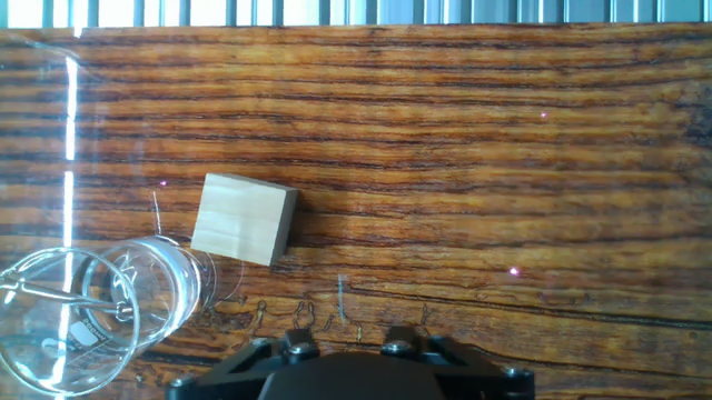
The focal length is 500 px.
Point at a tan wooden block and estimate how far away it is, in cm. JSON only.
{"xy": [246, 218], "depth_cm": 36.3}
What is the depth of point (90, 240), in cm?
42.4
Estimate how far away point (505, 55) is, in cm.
41.4
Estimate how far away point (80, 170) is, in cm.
42.4
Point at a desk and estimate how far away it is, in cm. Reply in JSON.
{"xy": [502, 167], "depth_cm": 41.2}
